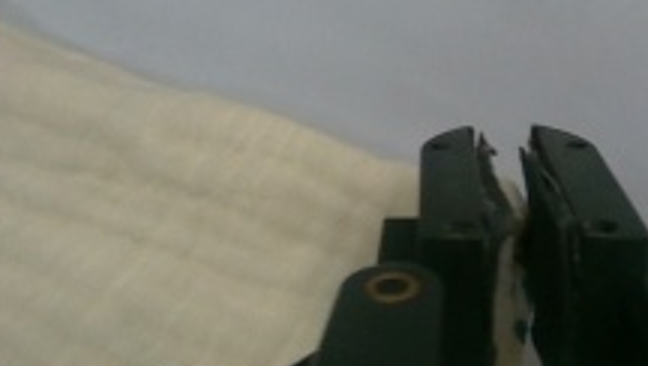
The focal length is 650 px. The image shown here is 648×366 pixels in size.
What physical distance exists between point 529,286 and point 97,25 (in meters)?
0.129

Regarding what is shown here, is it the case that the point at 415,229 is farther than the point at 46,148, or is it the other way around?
the point at 46,148

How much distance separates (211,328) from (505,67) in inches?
3.14

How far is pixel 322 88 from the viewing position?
0.480ft

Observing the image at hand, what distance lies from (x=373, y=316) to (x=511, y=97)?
82 mm

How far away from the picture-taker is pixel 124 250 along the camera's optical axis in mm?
129

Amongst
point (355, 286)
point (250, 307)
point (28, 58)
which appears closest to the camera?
point (355, 286)

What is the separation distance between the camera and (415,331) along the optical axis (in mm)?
65

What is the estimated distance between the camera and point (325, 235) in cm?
11.9

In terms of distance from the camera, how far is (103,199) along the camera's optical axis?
5.39 inches

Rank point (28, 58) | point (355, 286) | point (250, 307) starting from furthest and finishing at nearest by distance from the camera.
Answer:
1. point (28, 58)
2. point (250, 307)
3. point (355, 286)

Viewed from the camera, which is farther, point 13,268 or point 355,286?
point 13,268

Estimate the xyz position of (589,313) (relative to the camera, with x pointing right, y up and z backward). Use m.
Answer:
(0.032, -0.016, -0.074)

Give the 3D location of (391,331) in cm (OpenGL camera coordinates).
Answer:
(0.7, -1.5, -6.5)

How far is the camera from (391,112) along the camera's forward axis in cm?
14.0

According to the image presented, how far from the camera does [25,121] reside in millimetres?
161

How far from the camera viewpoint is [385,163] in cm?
12.0

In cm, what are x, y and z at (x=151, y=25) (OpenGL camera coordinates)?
(-4.1, 3.9, -16.7)

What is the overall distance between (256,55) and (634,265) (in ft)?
0.346

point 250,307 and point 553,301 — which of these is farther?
point 250,307

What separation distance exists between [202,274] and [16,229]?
41 mm

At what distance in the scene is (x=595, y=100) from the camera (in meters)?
0.129
